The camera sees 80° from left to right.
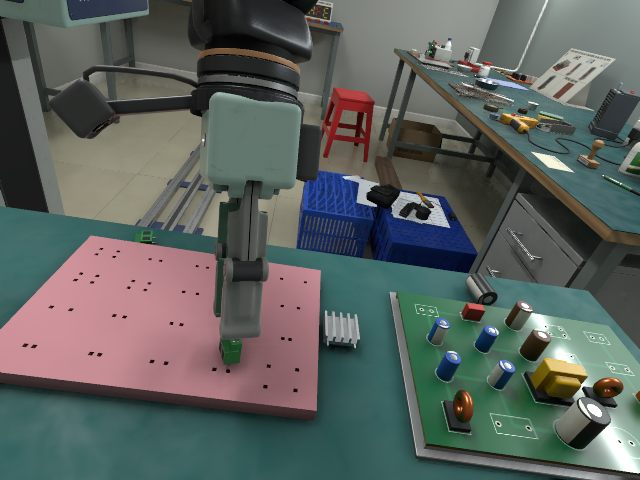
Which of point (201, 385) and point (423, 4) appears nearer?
point (201, 385)

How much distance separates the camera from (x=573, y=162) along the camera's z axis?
116.8cm

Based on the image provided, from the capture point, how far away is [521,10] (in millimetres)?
3200

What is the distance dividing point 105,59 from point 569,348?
2978 millimetres

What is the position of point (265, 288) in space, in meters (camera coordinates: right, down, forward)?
(-0.052, 0.046, 0.363)

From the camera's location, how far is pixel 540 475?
269 millimetres

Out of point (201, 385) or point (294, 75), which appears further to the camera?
point (201, 385)

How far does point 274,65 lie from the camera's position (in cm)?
21.6

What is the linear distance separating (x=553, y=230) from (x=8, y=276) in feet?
3.821

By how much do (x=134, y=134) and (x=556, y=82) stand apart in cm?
271.6

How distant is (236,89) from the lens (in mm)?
210

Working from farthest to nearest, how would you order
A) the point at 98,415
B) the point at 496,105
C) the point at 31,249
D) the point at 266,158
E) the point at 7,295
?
the point at 496,105 → the point at 31,249 → the point at 7,295 → the point at 98,415 → the point at 266,158

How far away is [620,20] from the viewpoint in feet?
7.044

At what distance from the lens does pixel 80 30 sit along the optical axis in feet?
9.985

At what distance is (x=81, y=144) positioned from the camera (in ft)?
7.750

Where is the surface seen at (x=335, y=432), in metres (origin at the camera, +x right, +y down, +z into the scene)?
(0.011, 0.136, 0.270)

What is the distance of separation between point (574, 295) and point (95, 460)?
1.677 ft

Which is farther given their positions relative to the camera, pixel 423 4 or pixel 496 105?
pixel 423 4

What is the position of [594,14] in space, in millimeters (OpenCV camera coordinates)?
(1692, -1390, 2354)

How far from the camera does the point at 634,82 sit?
1996 millimetres

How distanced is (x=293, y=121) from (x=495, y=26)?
13.983 feet

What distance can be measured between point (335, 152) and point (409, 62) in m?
0.828

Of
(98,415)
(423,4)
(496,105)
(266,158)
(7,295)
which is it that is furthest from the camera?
(423,4)
